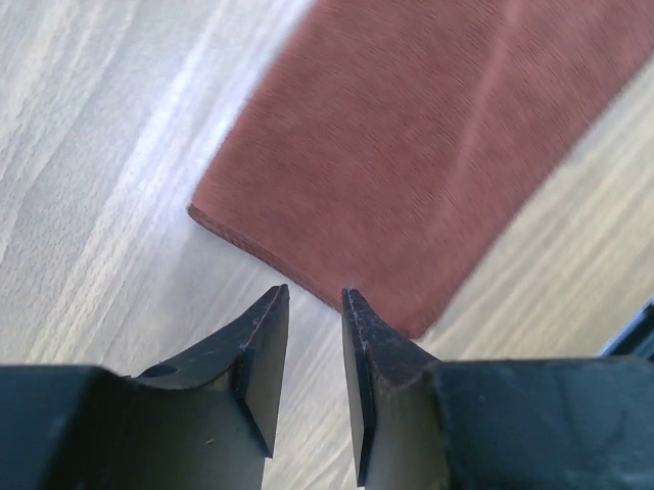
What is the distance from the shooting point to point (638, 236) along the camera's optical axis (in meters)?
0.23

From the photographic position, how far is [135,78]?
183 mm

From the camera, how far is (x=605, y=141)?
21.4 centimetres

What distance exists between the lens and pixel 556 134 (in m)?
0.21

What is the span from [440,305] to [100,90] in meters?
0.21

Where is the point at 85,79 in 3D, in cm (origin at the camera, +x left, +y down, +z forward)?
(11.2, -7.9, 18.1)

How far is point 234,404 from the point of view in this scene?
7.0 centimetres

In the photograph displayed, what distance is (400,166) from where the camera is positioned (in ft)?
0.67

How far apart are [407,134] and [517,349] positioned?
155 millimetres

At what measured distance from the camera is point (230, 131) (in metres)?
0.19

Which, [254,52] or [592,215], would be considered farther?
[592,215]

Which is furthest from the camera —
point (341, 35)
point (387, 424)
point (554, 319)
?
point (554, 319)

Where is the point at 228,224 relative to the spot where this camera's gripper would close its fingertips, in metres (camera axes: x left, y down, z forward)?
(0.047, -0.030, 0.059)

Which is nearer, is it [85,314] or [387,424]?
[387,424]

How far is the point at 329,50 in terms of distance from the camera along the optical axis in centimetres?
18.5

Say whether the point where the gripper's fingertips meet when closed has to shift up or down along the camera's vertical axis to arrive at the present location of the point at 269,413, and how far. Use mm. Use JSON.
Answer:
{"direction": "down", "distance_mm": 27}

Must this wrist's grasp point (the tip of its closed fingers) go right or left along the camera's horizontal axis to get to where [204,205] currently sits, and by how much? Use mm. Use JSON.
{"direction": "left", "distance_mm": 58}

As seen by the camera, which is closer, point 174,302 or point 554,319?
point 174,302

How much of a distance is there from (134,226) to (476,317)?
0.657ft

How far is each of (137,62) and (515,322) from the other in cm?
24.9

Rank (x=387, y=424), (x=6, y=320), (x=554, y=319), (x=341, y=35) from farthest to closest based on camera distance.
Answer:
(x=554, y=319), (x=6, y=320), (x=341, y=35), (x=387, y=424)

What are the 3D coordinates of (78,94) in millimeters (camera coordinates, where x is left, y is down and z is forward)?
(116, -72, 183)

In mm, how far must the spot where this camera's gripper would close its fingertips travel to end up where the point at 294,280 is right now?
74

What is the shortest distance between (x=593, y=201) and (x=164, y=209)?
0.771 ft

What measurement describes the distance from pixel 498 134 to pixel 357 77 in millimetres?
80

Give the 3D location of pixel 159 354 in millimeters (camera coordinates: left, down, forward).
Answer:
(98, 60, 229)

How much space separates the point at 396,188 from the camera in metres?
0.21
